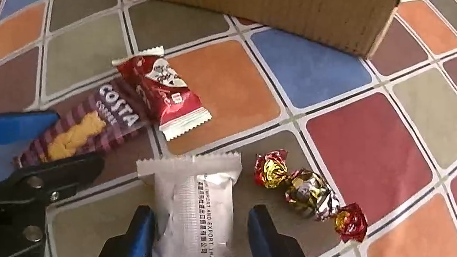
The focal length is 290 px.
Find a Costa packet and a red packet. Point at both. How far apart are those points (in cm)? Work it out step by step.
Costa packet: at (110, 116), depth ≈ 15.4 cm
Red packet: at (175, 106), depth ≈ 14.4 cm
Difference in the image plane ≈ 3.8 cm
Depth difference = 15.4 - 14.4 = 1.0 cm
Straight-line distance = √(difference in the image plane² + depth difference²) = √(3.8² + 1.0²) = 3.9 cm
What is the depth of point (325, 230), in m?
0.125
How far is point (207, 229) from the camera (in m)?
0.107
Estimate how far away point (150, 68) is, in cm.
15.4
